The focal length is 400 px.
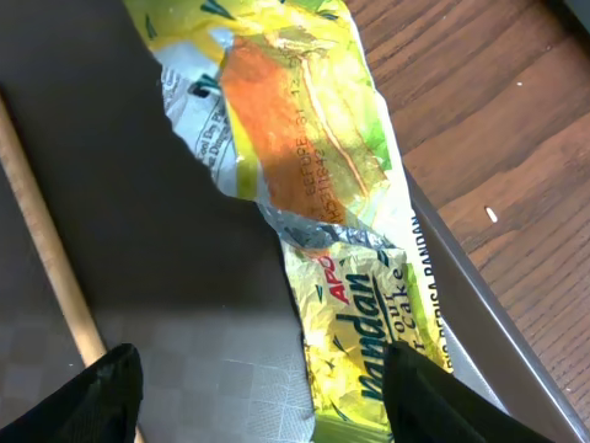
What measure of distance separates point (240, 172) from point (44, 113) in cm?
10.4

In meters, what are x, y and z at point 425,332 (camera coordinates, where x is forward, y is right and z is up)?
(0.101, 0.032, -0.028)

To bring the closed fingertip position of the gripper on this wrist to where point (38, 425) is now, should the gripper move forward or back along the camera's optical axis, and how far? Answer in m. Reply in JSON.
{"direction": "back", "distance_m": 0.039}

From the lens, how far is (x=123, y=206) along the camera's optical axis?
0.140 meters

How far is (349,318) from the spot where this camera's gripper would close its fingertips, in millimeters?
39

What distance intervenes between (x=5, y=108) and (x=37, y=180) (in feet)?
0.094

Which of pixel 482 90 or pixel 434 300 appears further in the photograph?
pixel 482 90

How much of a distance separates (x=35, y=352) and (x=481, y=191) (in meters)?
0.174

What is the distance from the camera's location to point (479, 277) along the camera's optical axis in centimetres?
15.4

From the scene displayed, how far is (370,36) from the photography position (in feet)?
0.501

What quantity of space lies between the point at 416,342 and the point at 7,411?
0.463 ft

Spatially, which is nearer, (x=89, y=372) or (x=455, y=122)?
(x=89, y=372)

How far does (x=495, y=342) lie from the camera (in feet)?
0.503

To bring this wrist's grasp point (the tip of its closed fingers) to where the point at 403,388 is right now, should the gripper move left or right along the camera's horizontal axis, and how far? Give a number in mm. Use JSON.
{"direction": "right", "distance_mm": 31}

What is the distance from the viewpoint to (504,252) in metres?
0.157

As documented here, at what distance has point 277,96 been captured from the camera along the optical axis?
80mm

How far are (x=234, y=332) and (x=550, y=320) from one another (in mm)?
119

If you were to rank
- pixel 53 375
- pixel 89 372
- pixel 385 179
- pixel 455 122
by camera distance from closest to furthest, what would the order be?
pixel 89 372 < pixel 385 179 < pixel 53 375 < pixel 455 122

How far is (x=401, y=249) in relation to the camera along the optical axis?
100 mm

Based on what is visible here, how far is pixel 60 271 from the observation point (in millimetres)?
135

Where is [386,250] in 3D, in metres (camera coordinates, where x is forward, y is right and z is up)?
(0.103, 0.023, -0.007)

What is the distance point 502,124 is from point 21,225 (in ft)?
0.598

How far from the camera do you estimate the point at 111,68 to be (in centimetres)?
14.0

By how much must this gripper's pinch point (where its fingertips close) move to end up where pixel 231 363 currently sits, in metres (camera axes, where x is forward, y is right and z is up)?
(0.048, -0.014, -0.017)

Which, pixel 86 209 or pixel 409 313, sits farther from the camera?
pixel 86 209

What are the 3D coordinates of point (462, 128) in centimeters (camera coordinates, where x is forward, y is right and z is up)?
(15.6, 6.3, 3.5)

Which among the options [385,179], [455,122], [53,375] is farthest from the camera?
[455,122]
